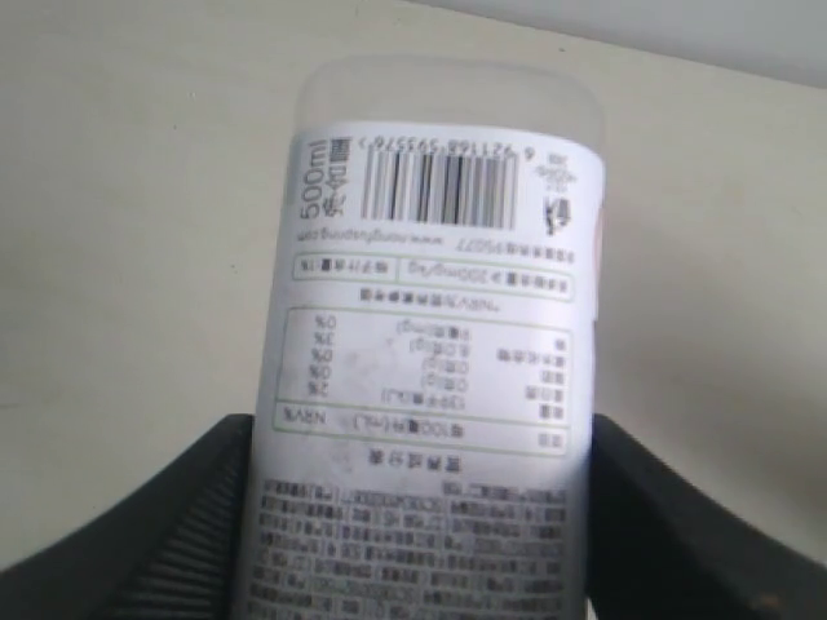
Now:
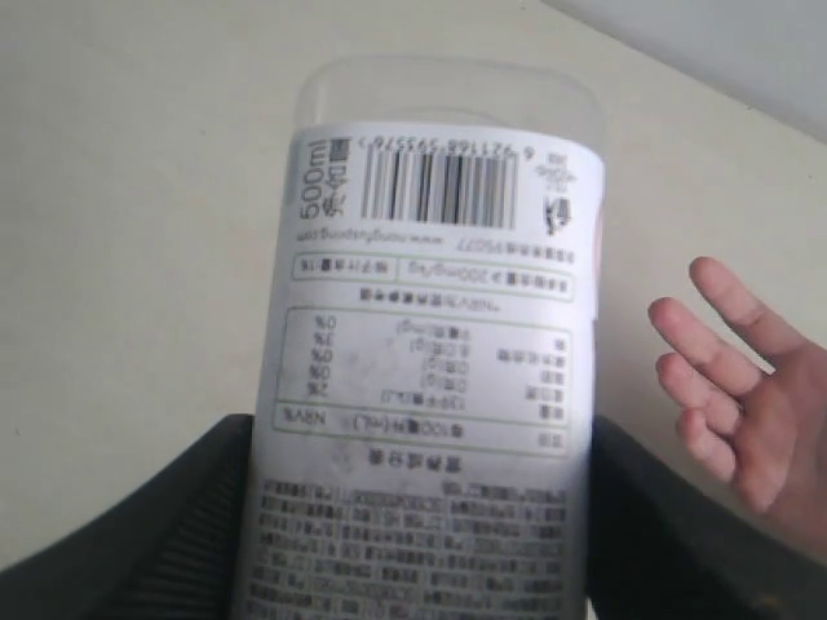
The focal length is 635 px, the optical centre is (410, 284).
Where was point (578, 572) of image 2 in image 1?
on the gripper
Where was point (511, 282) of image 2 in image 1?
moved
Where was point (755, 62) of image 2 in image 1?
out of view
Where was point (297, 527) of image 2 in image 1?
moved
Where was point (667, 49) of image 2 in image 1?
[745, 53]
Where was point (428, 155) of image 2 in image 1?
moved
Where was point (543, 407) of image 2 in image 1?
moved
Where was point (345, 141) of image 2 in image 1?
moved
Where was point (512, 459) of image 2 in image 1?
moved
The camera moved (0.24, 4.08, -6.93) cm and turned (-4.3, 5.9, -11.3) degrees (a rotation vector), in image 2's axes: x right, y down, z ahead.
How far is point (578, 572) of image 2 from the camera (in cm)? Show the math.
Same point in image 1: it moves with the camera, so can't triangulate
Estimated depth ≈ 9.8 cm
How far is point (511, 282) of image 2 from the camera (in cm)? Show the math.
Same point in image 1: it moved, so can't triangulate
Estimated depth ≈ 10.0 cm
